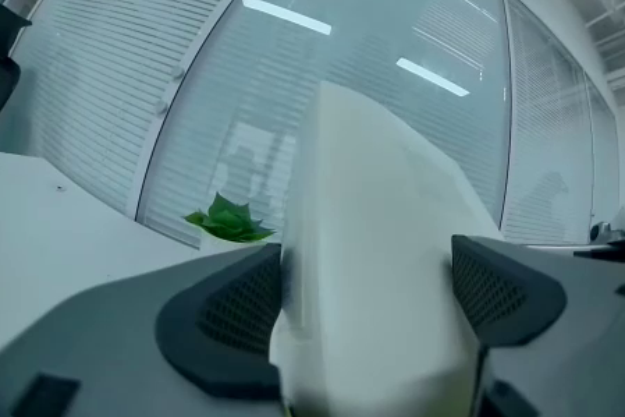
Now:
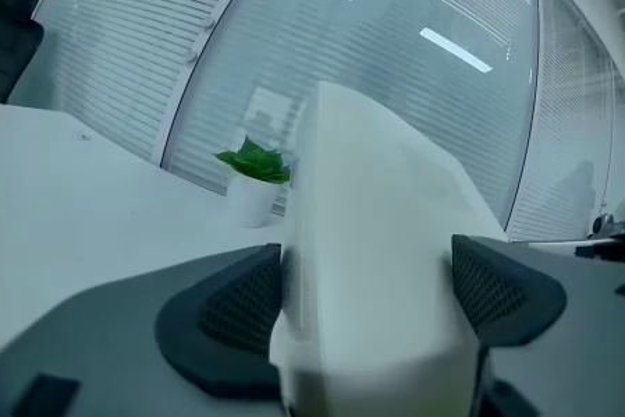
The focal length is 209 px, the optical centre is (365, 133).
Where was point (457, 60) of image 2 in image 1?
[433, 88]
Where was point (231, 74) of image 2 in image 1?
[209, 113]
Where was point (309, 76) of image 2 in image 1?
[287, 112]
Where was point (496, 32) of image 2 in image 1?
[470, 57]
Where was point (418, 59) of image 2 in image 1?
[394, 89]
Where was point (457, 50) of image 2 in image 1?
[432, 78]
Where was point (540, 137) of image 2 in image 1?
[521, 154]
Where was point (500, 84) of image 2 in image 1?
[477, 106]
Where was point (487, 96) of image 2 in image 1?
[465, 120]
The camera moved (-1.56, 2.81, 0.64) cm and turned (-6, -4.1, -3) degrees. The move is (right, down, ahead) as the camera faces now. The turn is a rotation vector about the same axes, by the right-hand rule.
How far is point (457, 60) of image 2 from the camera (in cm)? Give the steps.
Same point in image 1: (433, 88)
Lens distortion: too large to triangulate
Estimated depth ≈ 60.0 cm
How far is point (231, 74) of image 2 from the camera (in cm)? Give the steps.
Same point in image 1: (209, 113)
Lens distortion: too large to triangulate
Estimated depth ≈ 43.6 cm
